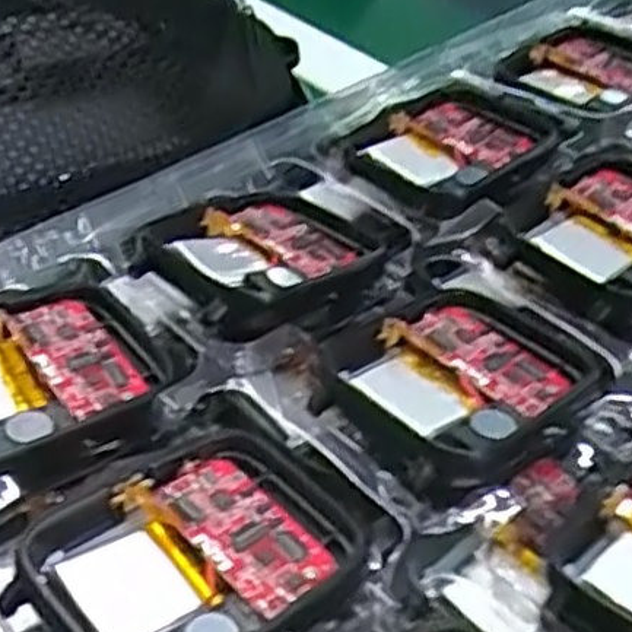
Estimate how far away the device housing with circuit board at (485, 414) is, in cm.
16.9
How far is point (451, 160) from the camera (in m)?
0.222
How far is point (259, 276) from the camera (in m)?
0.190
